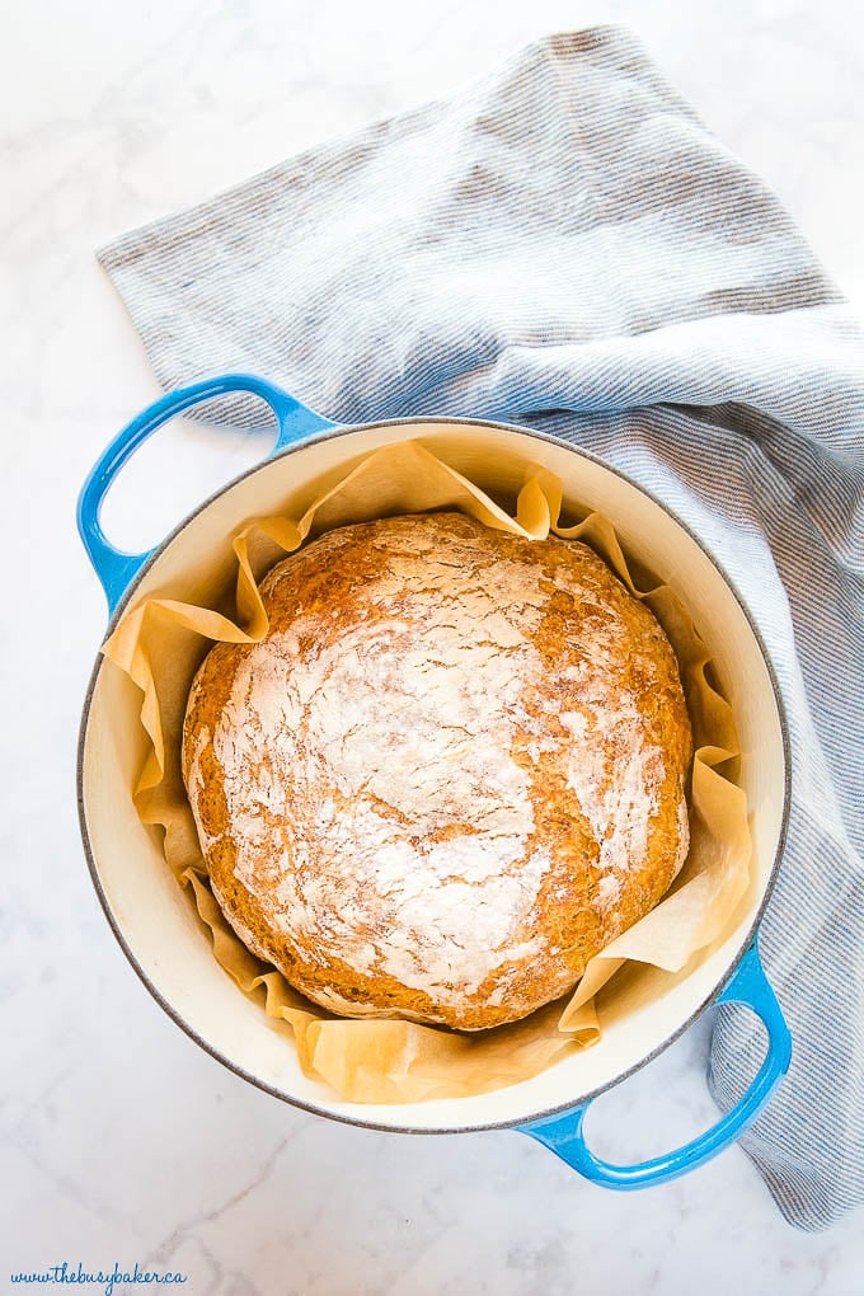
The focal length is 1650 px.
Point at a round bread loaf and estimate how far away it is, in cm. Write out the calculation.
Pixel: (440, 770)
Edge pixels: (295, 984), (587, 548)
Size in pixels = √((587 - 295)² + (984 - 548)²) = 525 px
True size ≈ 20.2 cm
Distance from the camera = focal length · true size / size in pixels = 1650 · 20.2 / 525 = 63.5 cm
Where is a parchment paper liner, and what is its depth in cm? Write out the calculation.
Pixel: (393, 1042)
Edge pixels: (248, 524), (600, 1027)
Size in pixels = √((600 - 248)² + (1027 - 524)²) = 614 px
True size ≈ 24.1 cm
Distance from the camera = focal length · true size / size in pixels = 1650 · 24.1 / 614 = 64.8 cm
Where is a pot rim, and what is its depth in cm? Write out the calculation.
Pixel: (257, 1079)
Edge pixels: (366, 426), (501, 1125)
Size in pixels = √((501 - 366)² + (1125 - 426)²) = 712 px
True size ≈ 25.3 cm
Distance from the camera = focal length · true size / size in pixels = 1650 · 25.3 / 712 = 58.6 cm
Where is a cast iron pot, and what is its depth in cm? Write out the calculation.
Pixel: (169, 911)
Edge pixels: (123, 432), (726, 1145)
Size in pixels = √((726 - 123)² + (1145 - 432)²) = 934 px
True size ≈ 34.6 cm
Distance from the camera = focal length · true size / size in pixels = 1650 · 34.6 / 934 = 61.1 cm
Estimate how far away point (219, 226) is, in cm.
72.4
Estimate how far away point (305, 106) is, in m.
0.74
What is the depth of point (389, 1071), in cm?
63.6
